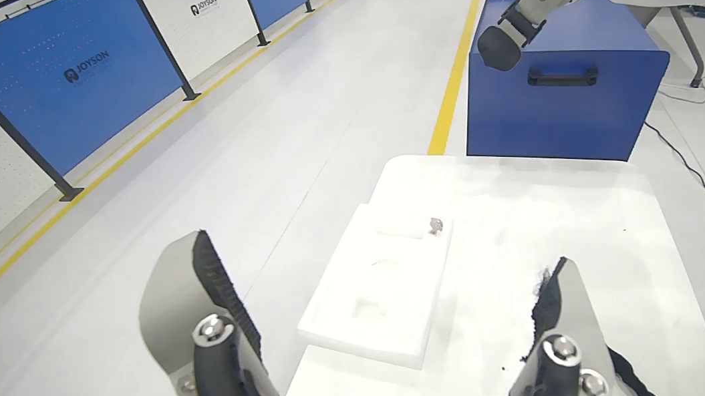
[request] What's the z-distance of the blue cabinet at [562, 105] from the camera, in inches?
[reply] Estimated at 28.4 inches.
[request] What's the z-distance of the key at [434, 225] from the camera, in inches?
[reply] Estimated at 24.3 inches.
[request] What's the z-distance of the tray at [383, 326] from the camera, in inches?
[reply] Estimated at 19.3 inches.
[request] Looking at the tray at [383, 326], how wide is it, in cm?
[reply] The tray at [383, 326]: about 20.4 centimetres.
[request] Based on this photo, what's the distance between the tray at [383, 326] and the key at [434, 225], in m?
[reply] Roughly 0.227 metres.
